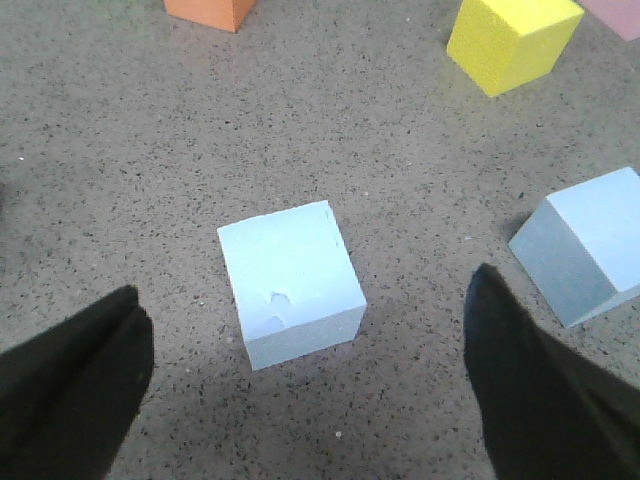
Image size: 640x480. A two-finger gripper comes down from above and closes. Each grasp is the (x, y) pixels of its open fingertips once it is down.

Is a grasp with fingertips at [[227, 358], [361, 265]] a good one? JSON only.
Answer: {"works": true}

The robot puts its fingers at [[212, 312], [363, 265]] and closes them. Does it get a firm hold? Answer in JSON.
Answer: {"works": true}

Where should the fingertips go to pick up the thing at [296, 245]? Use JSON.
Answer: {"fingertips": [[215, 309], [360, 268]]}

